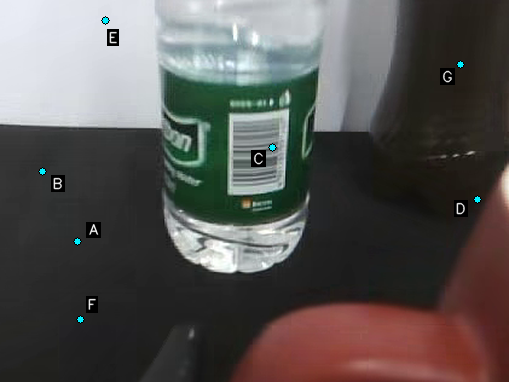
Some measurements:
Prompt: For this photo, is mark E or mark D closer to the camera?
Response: mark D

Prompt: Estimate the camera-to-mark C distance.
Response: 20.1 cm

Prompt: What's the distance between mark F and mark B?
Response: 11.4 cm

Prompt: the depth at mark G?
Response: 24.3 cm

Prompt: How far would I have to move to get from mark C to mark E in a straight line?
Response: 16.2 cm

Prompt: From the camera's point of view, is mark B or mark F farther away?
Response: mark B

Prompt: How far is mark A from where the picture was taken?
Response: 23.7 cm

